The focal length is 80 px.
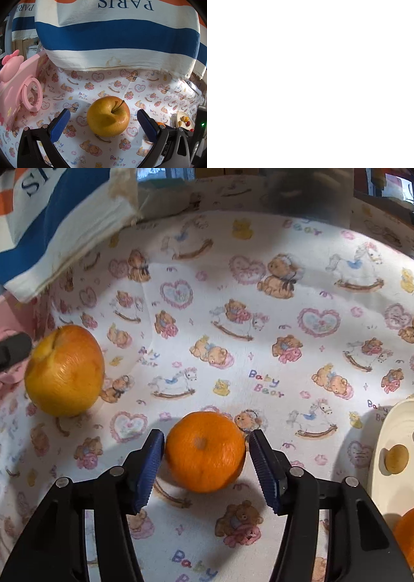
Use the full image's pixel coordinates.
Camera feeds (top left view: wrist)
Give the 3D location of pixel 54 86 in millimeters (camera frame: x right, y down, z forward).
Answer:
(-178, 0, 249)

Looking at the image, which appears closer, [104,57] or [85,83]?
[104,57]

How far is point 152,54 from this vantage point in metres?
0.129

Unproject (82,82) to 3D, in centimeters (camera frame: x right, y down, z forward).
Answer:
(-6.2, -1.3, 23.4)

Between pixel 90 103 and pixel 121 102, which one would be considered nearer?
pixel 121 102

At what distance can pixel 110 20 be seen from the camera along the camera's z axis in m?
0.115

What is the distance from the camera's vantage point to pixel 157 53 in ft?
0.410

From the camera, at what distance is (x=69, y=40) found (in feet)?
0.426

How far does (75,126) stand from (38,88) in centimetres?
16.0

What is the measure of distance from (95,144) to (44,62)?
0.937 ft

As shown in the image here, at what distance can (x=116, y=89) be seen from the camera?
0.243 metres

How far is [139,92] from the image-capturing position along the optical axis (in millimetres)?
237

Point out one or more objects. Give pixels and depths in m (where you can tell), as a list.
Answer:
- pink plastic toy stand (15, 90)
- large yellow apple (108, 116): 0.128 m

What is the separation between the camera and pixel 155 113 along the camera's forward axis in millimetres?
235

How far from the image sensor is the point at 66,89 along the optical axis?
0.249 metres

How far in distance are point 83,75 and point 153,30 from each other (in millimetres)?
210

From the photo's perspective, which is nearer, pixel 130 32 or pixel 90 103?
pixel 130 32

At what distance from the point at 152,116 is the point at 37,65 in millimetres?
396
